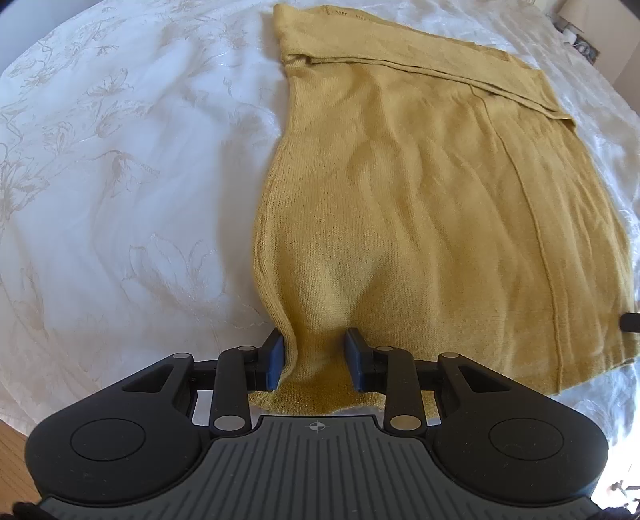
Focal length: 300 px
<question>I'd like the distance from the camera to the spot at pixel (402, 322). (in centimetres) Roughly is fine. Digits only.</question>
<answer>14</answer>
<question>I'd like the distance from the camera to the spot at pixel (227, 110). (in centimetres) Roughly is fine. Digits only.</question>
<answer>20</answer>
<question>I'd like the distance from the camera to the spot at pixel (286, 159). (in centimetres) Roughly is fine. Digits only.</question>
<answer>17</answer>
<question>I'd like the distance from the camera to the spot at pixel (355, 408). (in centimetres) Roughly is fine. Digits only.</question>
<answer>13</answer>
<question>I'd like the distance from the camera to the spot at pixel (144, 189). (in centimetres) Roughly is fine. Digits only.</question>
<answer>16</answer>
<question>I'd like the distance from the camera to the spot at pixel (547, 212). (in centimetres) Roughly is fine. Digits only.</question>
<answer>19</answer>
